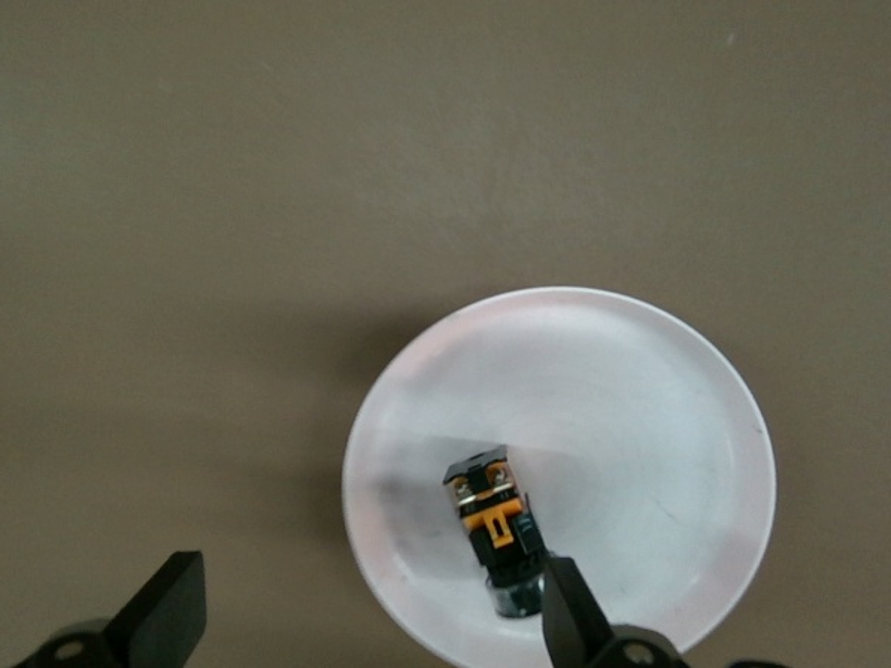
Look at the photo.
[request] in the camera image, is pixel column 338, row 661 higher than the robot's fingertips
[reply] No.
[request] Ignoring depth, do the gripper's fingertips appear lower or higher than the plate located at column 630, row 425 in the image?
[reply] In the image, the gripper's fingertips appear lower than the plate located at column 630, row 425.
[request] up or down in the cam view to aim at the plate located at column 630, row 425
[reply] It has to go up to point at the plate.
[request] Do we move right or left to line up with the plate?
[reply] Right, as far as I can tell.
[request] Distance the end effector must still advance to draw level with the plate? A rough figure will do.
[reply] Approximately 94 millimeters.
